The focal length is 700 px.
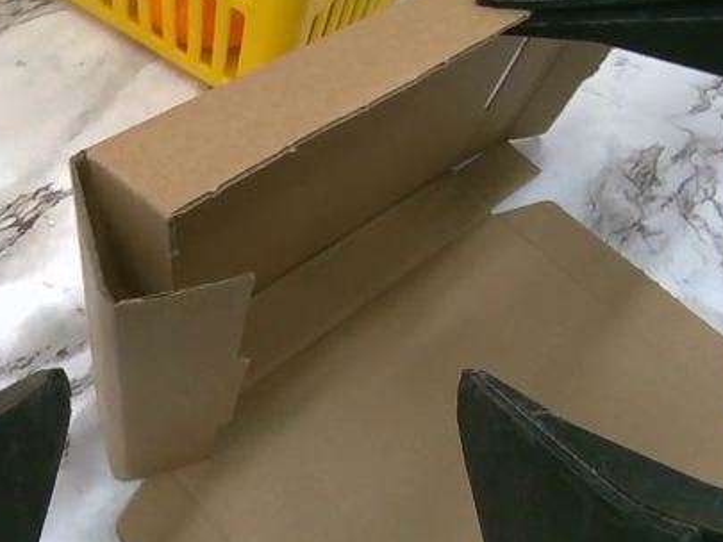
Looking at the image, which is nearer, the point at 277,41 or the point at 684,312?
the point at 277,41

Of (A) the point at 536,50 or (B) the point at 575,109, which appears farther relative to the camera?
(B) the point at 575,109

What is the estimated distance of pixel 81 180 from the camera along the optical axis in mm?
139

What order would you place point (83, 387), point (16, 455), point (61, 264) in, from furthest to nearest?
1. point (61, 264)
2. point (83, 387)
3. point (16, 455)

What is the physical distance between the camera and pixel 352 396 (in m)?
0.27

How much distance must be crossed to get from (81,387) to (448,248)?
169 millimetres

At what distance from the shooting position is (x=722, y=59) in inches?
7.18

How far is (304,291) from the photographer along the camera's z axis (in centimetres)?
28.9

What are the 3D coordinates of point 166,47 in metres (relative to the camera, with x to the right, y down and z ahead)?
(-0.092, -0.105, 0.324)

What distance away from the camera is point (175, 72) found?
13.43 inches

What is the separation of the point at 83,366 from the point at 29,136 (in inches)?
4.60

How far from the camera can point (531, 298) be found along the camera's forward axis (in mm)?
317

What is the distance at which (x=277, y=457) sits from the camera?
24.7cm

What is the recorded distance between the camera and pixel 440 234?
324mm

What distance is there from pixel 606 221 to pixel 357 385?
162 mm

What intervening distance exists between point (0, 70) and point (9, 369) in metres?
0.16

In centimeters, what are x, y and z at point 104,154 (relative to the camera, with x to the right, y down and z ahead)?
(-5.1, -2.3, 13.6)
